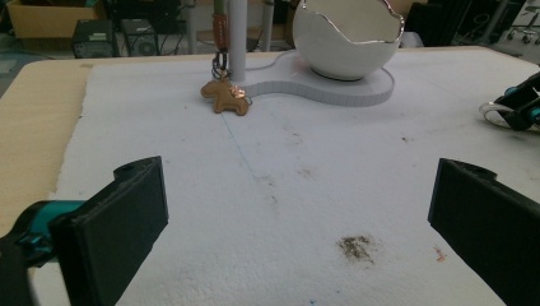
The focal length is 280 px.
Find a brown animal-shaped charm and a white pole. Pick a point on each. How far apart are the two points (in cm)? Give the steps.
Brown animal-shaped charm: pixel (227, 94), depth ≈ 29.9 cm
White pole: pixel (237, 17), depth ≈ 28.4 cm
Offset in the image plane ≈ 7.9 cm
Depth offset = 29.9 - 28.4 = 1.5 cm
Total distance = sqrt(offset in the image plane^2 + depth offset^2) = sqrt(7.9^2 + 1.5^2) = 8.0 cm
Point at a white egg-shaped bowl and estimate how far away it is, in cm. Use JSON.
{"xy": [329, 43], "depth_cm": 31.4}
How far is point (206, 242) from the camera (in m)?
0.170
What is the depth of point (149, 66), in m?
0.370
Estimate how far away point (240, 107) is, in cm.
29.3
